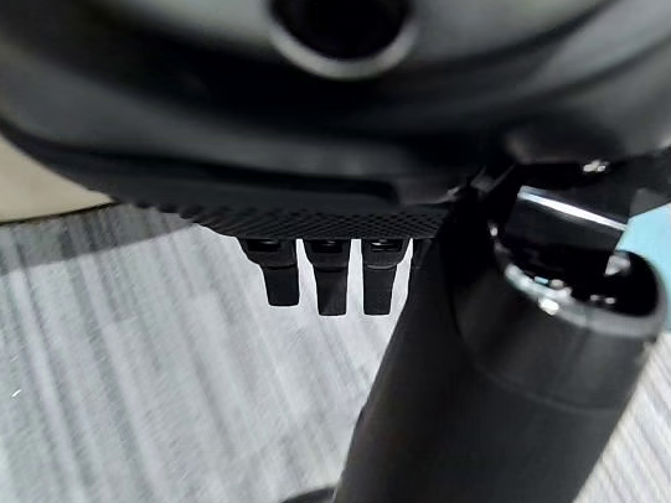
The actual distance between the surface at <248, 182> and the surface at <328, 164> is close to 1.4 centimetres.
The distance between the lens and the surface at <248, 182> is 6.6 centimetres.
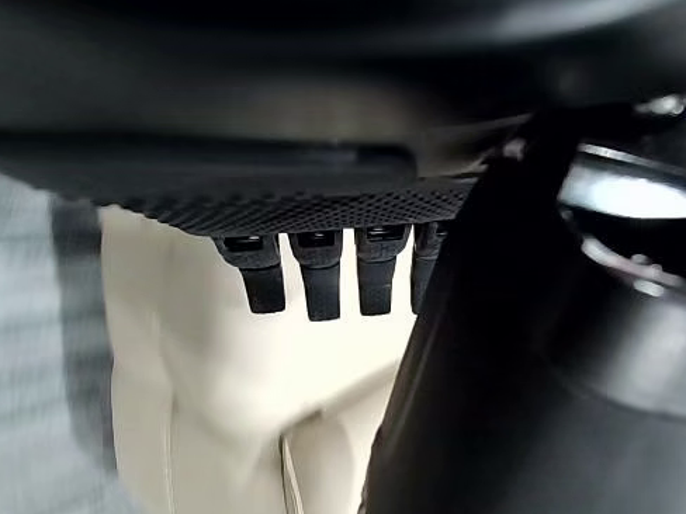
The actual distance between the surface at <59, 379> and the surface at <48, 413> is close to 6.4 centimetres.
The distance between the lens and the surface at <593, 440> is 5.9 centimetres.
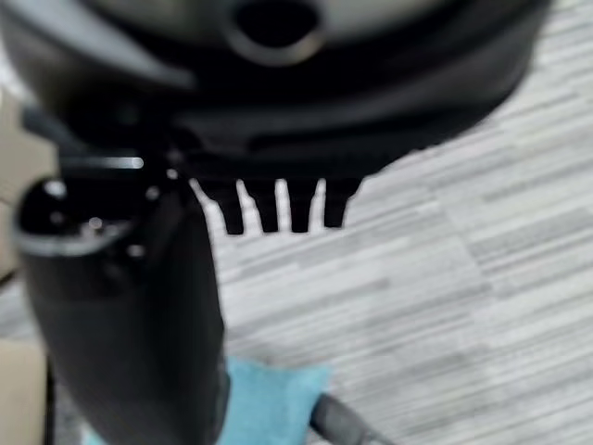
The actual distance between the surface at <83, 416> and the surface at <132, 285> is close to 5.4 centimetres.
The distance between the lens and the surface at <584, 387> is 48.6 centimetres.
